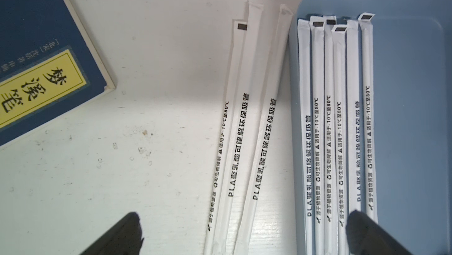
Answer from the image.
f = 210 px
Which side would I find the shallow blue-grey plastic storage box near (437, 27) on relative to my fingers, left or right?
Right, that's it.
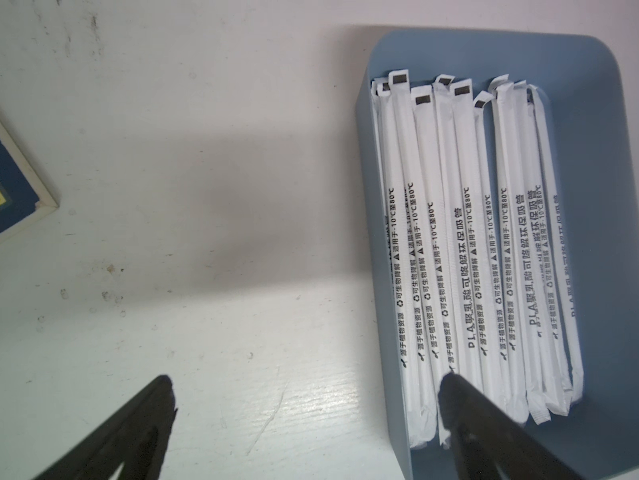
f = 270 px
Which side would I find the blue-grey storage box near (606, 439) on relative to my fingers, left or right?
Right, that's it.
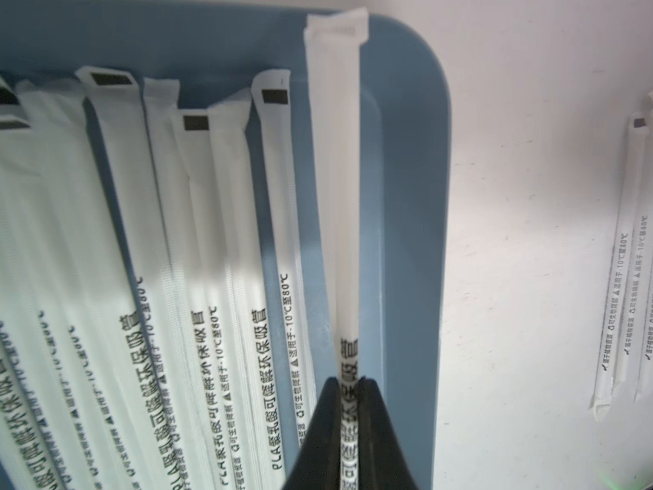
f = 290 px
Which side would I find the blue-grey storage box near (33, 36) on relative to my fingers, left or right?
Left, that's it.
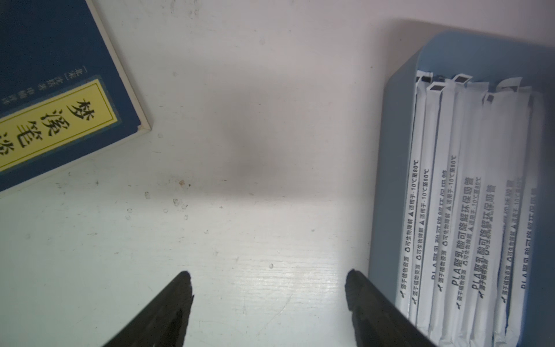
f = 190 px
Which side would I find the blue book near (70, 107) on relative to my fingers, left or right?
Left, that's it.
